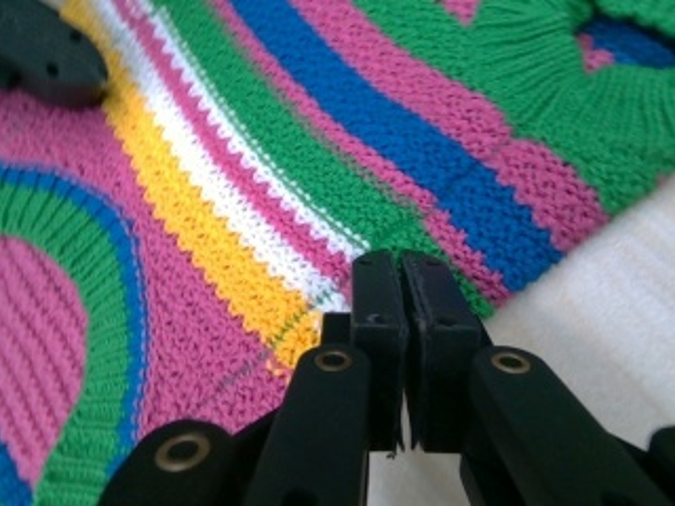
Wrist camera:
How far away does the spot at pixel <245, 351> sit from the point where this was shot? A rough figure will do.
10 cm
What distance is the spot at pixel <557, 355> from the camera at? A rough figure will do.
10 cm
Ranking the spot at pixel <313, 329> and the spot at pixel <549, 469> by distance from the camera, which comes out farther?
the spot at pixel <313, 329>
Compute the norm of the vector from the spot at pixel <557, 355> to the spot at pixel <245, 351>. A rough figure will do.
7 cm
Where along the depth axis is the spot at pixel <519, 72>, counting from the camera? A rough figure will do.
10 cm
